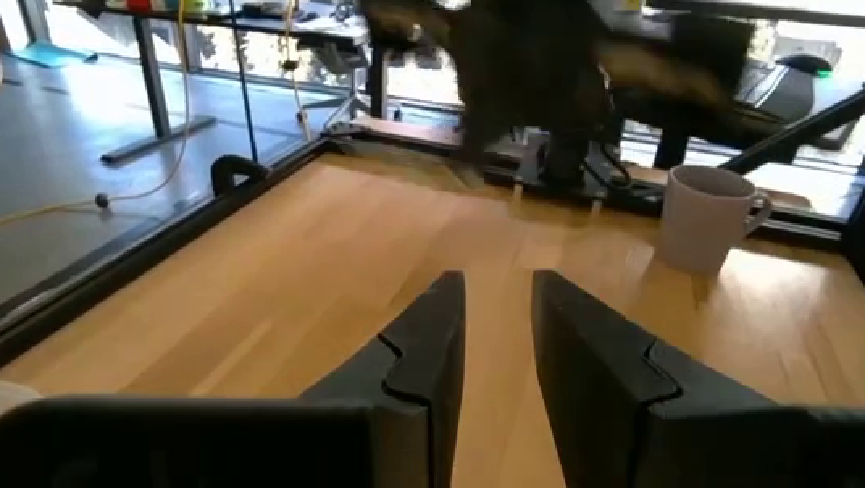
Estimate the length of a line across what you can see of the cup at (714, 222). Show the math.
Real size: about 12.0 cm
Endpoints: (706, 273), (723, 169)
Size in the image = sqrt((723 - 706)^2 + (273 - 169)^2) = 105 px
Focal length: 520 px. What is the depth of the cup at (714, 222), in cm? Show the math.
Depth = focal length * real size / size in the image = 520 * 12.0 / 105 = 59.4 cm
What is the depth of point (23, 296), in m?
1.77
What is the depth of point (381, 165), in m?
0.79
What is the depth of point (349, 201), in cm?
68.2
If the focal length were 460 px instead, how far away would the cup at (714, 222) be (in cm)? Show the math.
Depth = focal length * real size / size in the image = 460 * 12.0 / 105 = 52.6 cm
